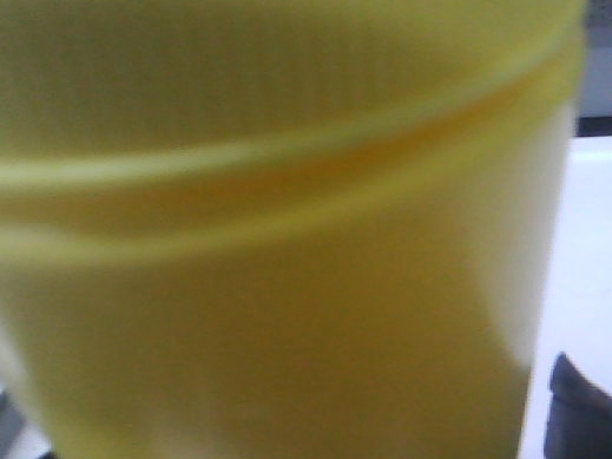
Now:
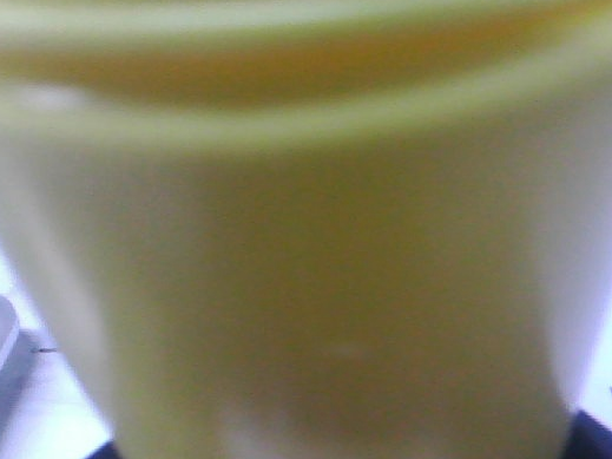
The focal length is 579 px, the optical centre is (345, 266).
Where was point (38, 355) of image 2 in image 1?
hidden
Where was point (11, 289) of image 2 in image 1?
hidden
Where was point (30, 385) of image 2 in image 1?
hidden
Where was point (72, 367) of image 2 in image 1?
hidden
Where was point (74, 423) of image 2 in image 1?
hidden
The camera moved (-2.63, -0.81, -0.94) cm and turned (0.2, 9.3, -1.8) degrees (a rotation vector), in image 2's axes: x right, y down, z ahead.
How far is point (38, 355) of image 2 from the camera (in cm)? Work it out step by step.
Match in image 1: hidden, so can't triangulate
Depth ≈ 22.1 cm
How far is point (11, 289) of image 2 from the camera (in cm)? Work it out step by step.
Match in image 1: hidden, so can't triangulate
Depth ≈ 24.8 cm
